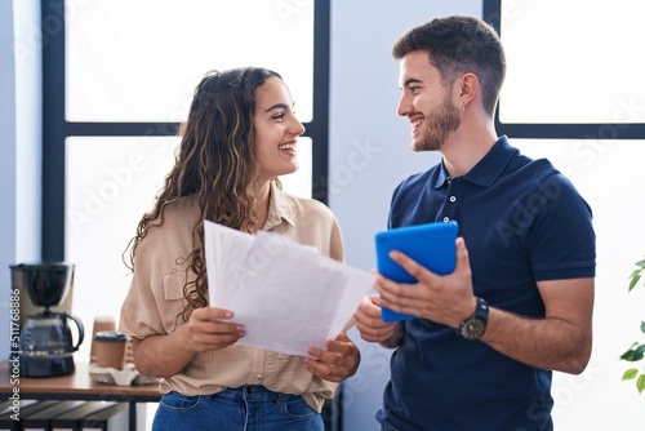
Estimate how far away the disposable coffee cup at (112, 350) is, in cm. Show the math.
Edge pixels: (110, 330), (110, 368)
True span ≈ 12.9 cm
Apparent span = 368 − 330 = 38 px
Focal length ≈ 620 px
Distance from the camera = focal length × true span ÷ apparent span = 620 × 12.9 ÷ 38 = 210.5 cm
